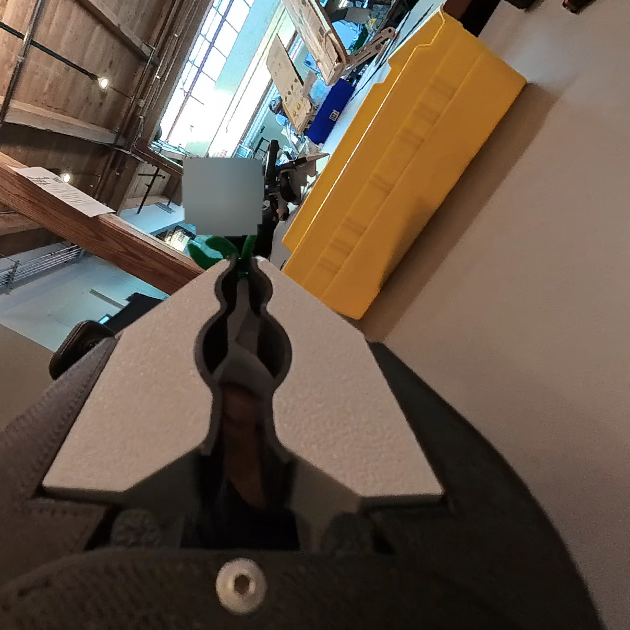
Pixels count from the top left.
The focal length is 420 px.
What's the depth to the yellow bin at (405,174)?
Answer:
0.411 metres.
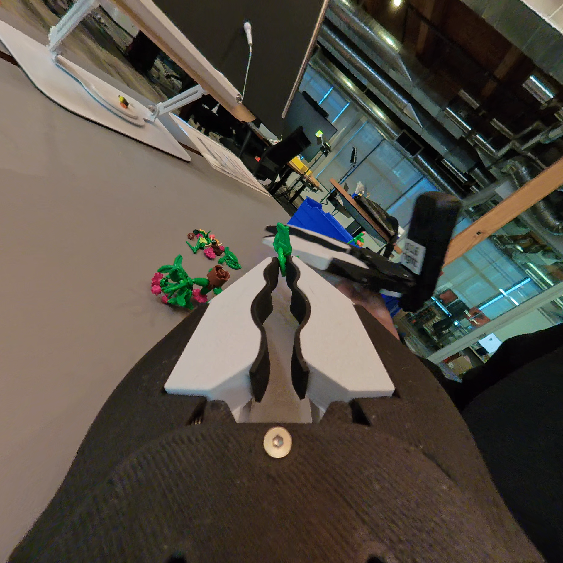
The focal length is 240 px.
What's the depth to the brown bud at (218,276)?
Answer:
0.196 metres.
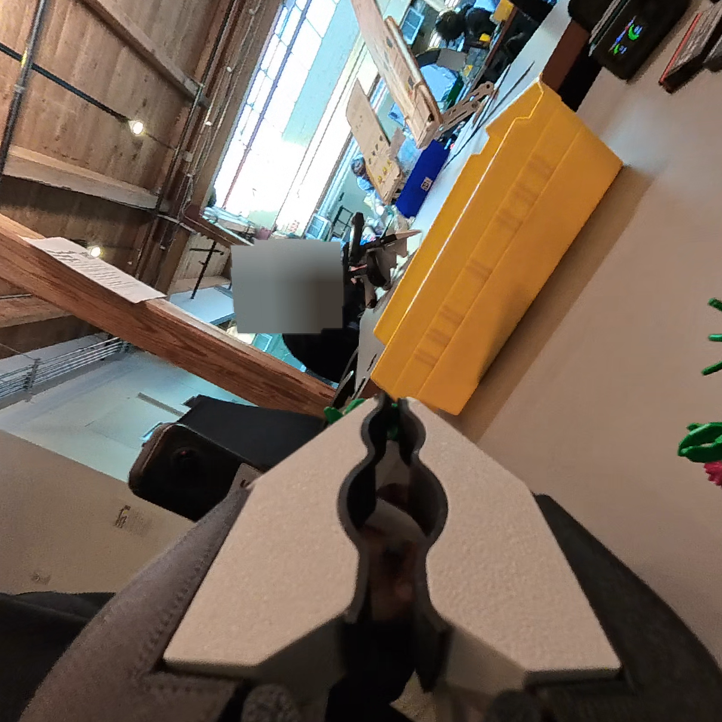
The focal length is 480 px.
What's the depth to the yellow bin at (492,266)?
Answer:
0.447 metres.
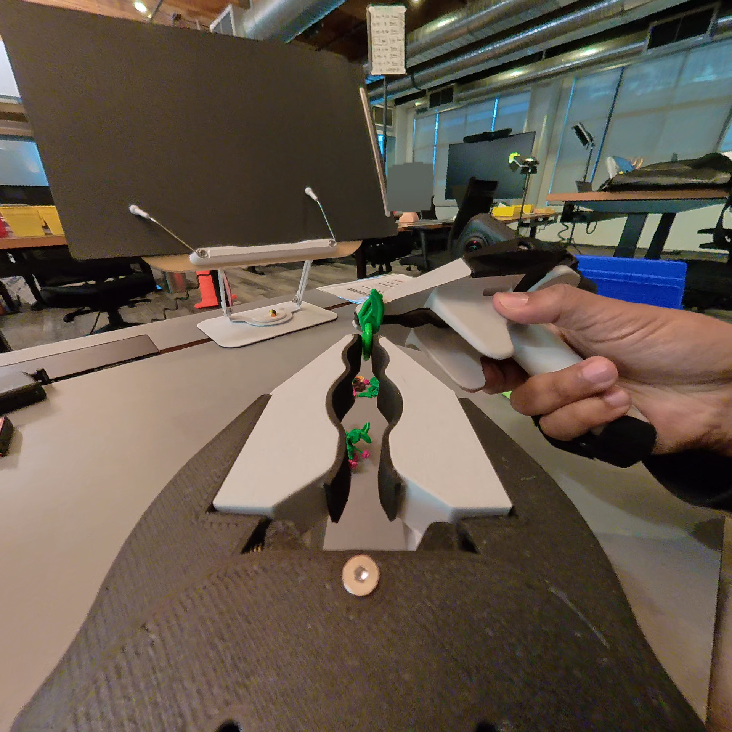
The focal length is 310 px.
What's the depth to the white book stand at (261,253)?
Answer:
0.441 metres.
